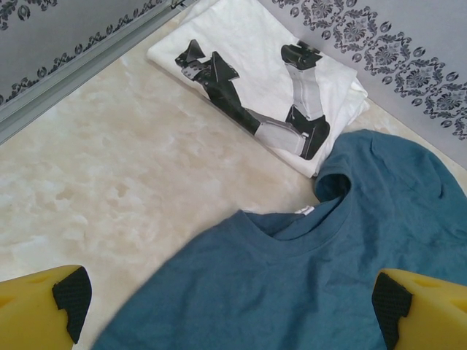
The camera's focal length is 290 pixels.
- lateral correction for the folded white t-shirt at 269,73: Right
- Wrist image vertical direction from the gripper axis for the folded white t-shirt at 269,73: Up
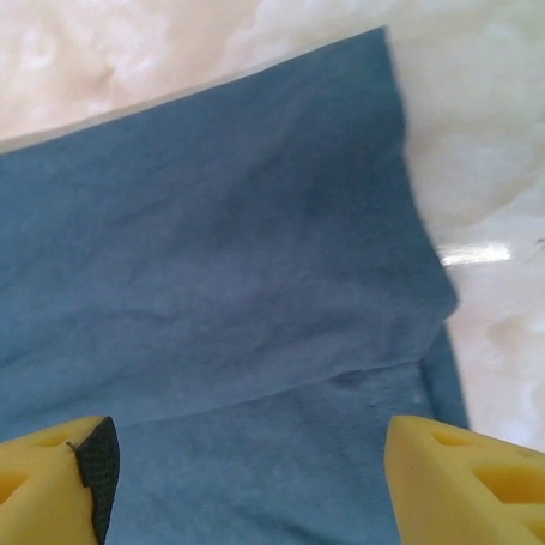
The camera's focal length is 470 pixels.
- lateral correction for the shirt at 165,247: Left
